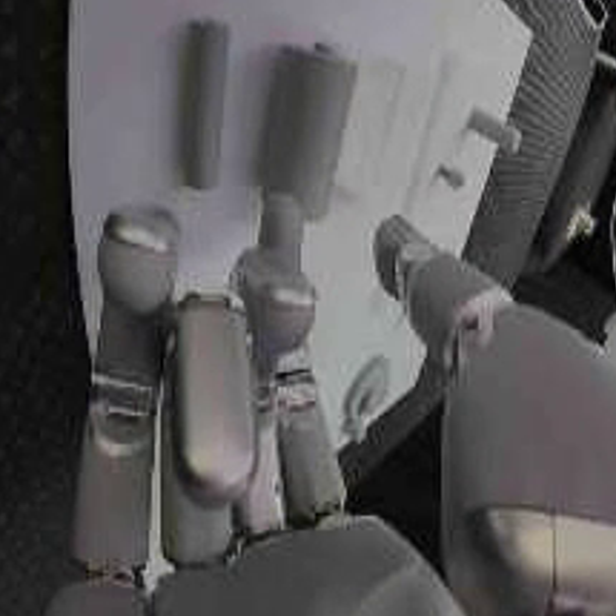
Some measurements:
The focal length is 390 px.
### For this image, is the camera closer to the spot at pixel (93,236) or not, when compared with the spot at pixel (319,262)? True or false?
true

### For this image, is the camera closer to the spot at pixel (236,24) or not, when compared with the spot at pixel (456,116)? True or false?
true

### For this image, is the camera closer to the spot at pixel (276,113) or not, when compared with the spot at pixel (141,84)? True or false?
false

